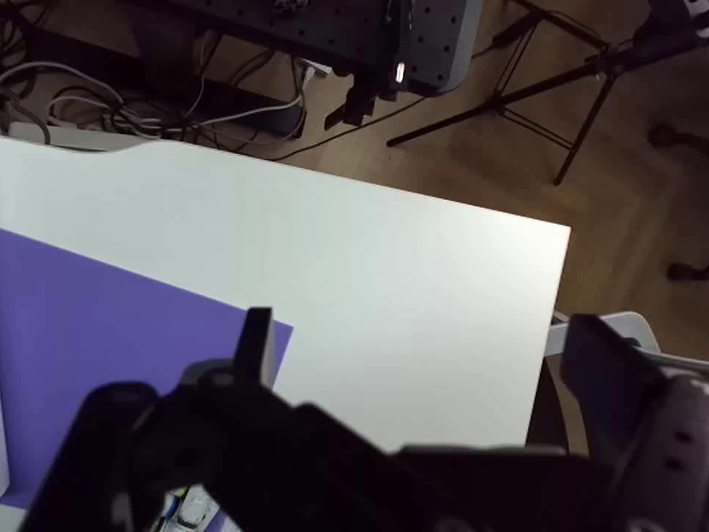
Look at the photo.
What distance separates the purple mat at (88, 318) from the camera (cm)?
Roughly 52.5 cm from the viewpoint.
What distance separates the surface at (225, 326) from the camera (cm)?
Roughly 56.5 cm from the viewpoint.
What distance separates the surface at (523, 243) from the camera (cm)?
Roughly 66.0 cm from the viewpoint.
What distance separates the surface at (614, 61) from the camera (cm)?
Roughly 108.4 cm from the viewpoint.
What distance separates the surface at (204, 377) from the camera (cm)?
Roughly 11.4 cm from the viewpoint.
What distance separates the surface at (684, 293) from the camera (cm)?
Roughly 166.4 cm from the viewpoint.
